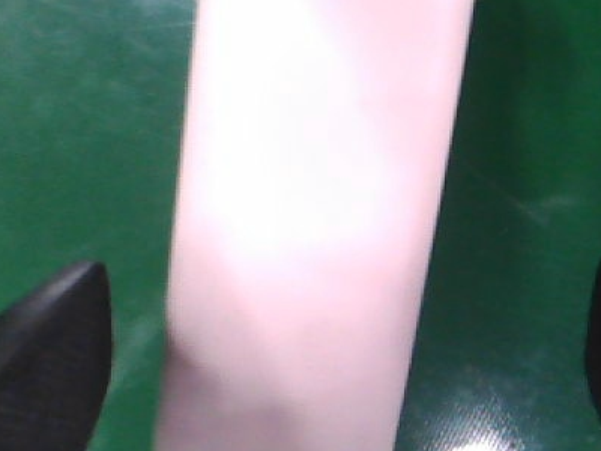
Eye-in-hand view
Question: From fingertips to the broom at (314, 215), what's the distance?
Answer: 24 mm

